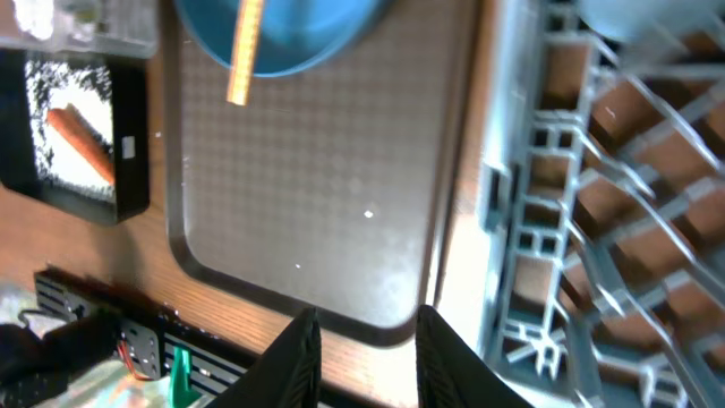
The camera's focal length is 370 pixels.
Operator: What's the distance to the light-blue bowl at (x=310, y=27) from the camera position?
Robot: Close to 29.5 cm.
Operator: Do we move right or left to line up with the light-blue bowl?
Robot: Left, judging by the image.
Operator: Given the wrist camera frame, should the end effector be moved up or down to point directly at the light-blue bowl?
Robot: It's up.
